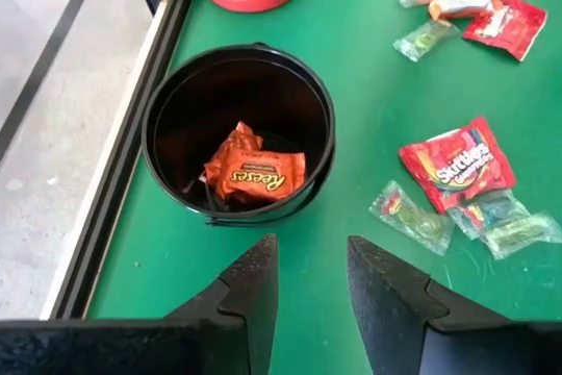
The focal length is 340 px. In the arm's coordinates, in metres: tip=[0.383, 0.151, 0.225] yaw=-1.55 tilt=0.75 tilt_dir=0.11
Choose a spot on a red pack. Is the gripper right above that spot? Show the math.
Red pack: at (457, 163)
Where the gripper would land: (314, 303)
Offset right in the picture: about 0.149 m
Offset up in the picture: about 0.132 m
Picture right, in the arm's axes = (cos(yaw), sin(yaw)) = (cos(-1.55), sin(-1.55)) = (0.021, -1.000)
Picture up, in the arm's axes = (-sin(yaw), cos(yaw)) = (1.000, 0.021)
Move = offset right * picture right + offset up * picture up = 0.149 * (0.021, -1.000) + 0.132 * (1.000, 0.021) = (0.135, -0.146) m
New position = tip + move = (0.383, 0.151) + (0.135, -0.146) = (0.518, 0.005) m
Length of the move = sqrt(0.135^2 + (-0.146)^2) = 0.199 m
Lined up (within 0.02 m)? 0.199 >= 0.02, so no
